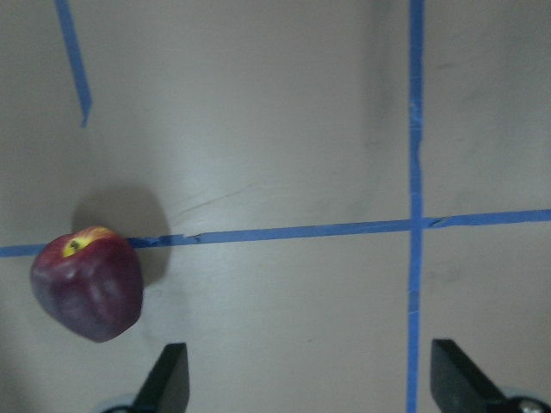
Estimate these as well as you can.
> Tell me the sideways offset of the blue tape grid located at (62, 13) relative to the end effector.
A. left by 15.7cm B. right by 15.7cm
A
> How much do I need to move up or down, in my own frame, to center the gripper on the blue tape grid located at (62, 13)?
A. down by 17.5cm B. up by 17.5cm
B
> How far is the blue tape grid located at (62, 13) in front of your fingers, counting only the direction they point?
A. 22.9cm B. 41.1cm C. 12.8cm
C
